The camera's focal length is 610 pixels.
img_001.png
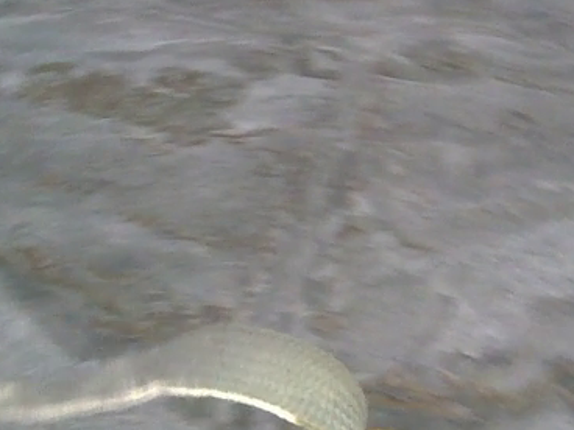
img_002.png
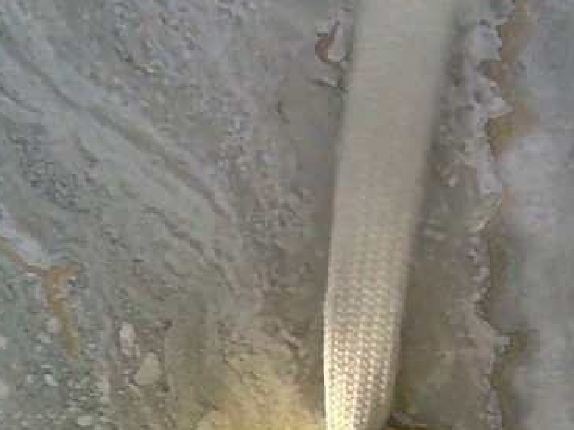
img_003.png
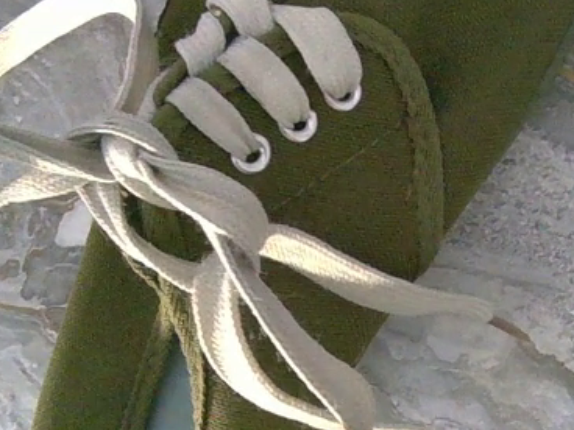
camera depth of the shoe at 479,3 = 0.13 m
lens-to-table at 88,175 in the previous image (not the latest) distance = 0.09 m
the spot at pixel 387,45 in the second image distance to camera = 0.08 m
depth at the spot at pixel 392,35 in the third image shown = 0.13 m
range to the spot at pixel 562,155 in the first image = 0.28 m
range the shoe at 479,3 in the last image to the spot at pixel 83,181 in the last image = 0.09 m
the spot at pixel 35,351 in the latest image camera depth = 0.22 m
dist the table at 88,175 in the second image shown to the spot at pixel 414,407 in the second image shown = 0.06 m
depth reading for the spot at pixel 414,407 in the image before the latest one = 0.09 m
